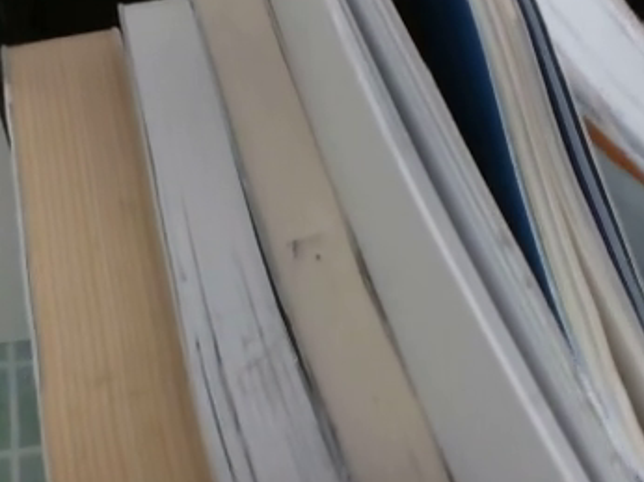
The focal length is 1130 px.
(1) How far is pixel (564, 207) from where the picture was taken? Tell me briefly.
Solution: The depth at pixel (564, 207) is 14.1 cm.
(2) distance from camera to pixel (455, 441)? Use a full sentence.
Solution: From the viewpoint of this photo, pixel (455, 441) is 15.9 cm away.
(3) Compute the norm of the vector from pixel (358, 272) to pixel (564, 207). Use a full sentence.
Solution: A straight line from pixel (358, 272) to pixel (564, 207) would be 5.8 cm long.
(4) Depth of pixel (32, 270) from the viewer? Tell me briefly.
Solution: Pixel (32, 270) lies at roughly 19.8 cm from the camera.
